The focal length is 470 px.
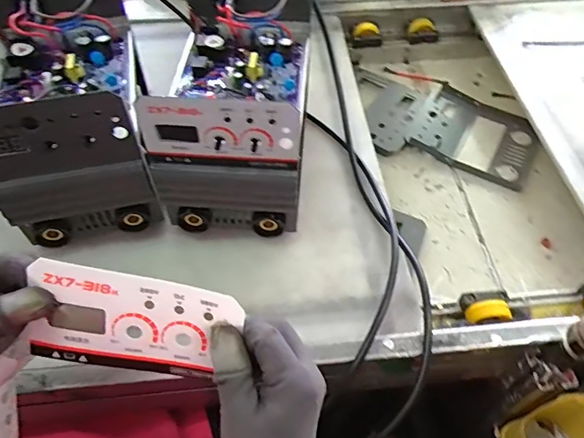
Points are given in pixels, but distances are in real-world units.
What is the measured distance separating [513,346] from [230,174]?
0.334 meters

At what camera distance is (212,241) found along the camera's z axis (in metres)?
0.549

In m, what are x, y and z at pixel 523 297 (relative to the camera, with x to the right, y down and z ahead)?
(0.272, 0.093, 0.551)

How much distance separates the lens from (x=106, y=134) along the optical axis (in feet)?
1.470

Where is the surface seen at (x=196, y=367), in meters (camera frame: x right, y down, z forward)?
(-0.067, 0.105, 0.333)

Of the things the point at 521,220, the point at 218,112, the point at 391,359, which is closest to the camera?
the point at 218,112

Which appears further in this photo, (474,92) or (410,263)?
(474,92)

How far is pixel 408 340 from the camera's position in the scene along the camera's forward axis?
1.554ft

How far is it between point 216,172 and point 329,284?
6.91 inches

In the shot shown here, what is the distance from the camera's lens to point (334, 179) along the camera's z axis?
611 mm

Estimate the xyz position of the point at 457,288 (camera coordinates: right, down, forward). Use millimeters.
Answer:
(208, 87, 594)

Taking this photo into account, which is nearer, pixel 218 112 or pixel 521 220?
pixel 218 112

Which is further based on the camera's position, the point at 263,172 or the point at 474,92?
the point at 474,92

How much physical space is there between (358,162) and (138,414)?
0.400 m

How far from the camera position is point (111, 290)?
1.024 feet

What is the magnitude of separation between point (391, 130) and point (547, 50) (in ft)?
0.980

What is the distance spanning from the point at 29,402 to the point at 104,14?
0.429 meters

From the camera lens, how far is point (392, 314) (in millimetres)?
497

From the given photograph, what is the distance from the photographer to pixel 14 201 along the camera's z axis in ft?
1.502

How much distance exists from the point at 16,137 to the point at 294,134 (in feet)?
0.809

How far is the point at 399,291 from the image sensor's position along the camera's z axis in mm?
508

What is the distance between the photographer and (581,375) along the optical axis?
47.5 centimetres

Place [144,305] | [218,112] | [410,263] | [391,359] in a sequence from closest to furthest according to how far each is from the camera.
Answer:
[144,305] → [218,112] → [391,359] → [410,263]
